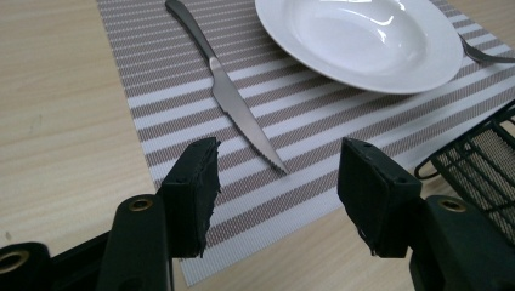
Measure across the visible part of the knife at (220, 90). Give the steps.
Actual size ≈ 2.1 cm
Edges: (212, 96), (232, 83)
Size in pixels = √((232 − 212)² + (96 − 83)²) = 24 px
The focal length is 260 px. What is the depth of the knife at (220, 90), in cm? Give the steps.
Distance = focal length × actual size / size in pixels = 260 × 2.1 / 24 = 22.8 cm
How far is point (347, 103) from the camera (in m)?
0.25
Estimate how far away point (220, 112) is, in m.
0.22
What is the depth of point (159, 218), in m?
0.07
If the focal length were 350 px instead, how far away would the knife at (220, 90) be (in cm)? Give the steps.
Distance = focal length × actual size / size in pixels = 350 × 2.1 / 24 = 30.6 cm
